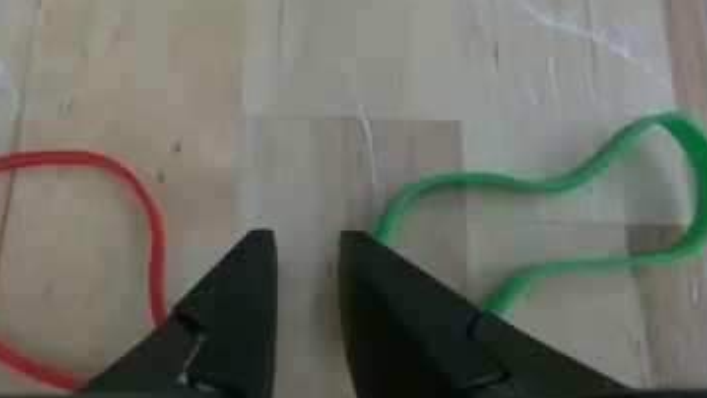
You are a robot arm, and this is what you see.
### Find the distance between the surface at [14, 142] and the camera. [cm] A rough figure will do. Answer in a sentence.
In this image, the depth of the surface at [14, 142] is roughly 12 cm.

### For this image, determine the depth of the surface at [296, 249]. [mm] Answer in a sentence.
The surface at [296, 249] is at a depth of 121 mm.

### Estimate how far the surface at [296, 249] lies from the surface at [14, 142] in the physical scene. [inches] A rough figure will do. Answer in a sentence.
Measured in 3D, the distance from the surface at [14, 142] to the surface at [296, 249] is 2 in.

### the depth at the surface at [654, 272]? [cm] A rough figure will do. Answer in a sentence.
The surface at [654, 272] lies at roughly 13 cm from the camera.

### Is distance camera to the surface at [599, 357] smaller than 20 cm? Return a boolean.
True

